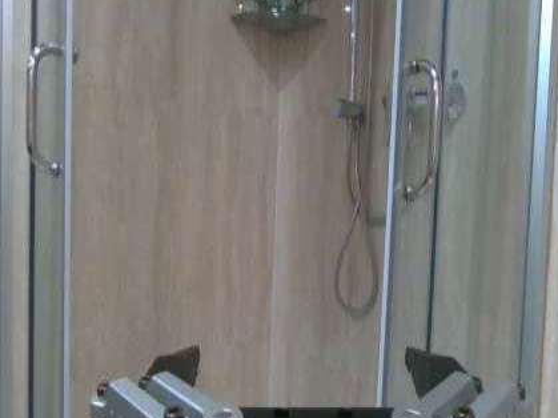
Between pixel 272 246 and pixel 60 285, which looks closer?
pixel 60 285

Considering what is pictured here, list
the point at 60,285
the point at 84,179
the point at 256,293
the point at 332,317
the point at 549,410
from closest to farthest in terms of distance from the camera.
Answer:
the point at 60,285
the point at 549,410
the point at 84,179
the point at 332,317
the point at 256,293

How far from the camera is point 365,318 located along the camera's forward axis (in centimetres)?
114.4

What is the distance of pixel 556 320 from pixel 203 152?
97.1 cm

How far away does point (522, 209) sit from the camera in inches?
32.85

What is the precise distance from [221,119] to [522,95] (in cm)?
85.0

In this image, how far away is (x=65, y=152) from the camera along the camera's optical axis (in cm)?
66.9

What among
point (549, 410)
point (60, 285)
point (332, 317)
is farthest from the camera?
point (332, 317)

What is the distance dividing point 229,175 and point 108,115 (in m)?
0.395

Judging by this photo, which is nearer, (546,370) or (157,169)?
(546,370)

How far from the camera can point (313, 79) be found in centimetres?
137.9

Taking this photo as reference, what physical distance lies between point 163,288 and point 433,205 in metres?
0.880

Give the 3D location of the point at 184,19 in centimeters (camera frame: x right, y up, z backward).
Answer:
(-28.0, 42.2, -128.5)

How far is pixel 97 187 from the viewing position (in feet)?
3.761

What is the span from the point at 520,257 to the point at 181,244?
892mm

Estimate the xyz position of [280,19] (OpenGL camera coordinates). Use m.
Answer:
(0.005, 0.457, -1.391)

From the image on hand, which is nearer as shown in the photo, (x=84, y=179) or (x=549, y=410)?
(x=549, y=410)

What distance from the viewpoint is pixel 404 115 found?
0.608 meters

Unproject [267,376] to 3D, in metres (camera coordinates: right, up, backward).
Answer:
(-0.039, -0.418, -1.433)

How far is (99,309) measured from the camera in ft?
3.784

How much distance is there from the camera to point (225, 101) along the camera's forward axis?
1383 mm

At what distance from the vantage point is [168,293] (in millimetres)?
1269

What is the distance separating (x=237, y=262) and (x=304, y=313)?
0.826 ft
